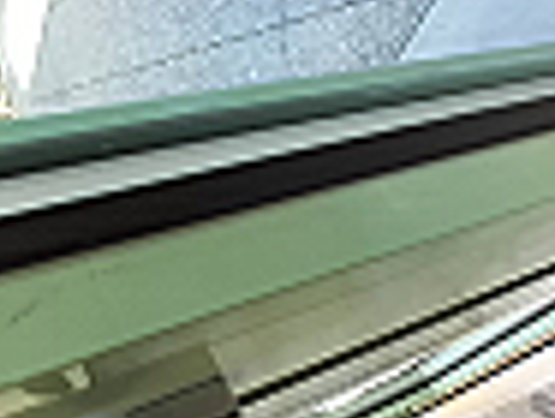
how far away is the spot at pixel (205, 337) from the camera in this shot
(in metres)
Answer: 0.165m
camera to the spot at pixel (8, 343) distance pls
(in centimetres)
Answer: 13.0cm
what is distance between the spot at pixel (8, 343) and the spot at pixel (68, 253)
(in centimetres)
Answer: 2.9cm
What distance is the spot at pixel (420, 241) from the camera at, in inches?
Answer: 7.0in
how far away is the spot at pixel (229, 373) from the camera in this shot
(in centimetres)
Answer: 19.7cm
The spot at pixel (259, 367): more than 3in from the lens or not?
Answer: Yes
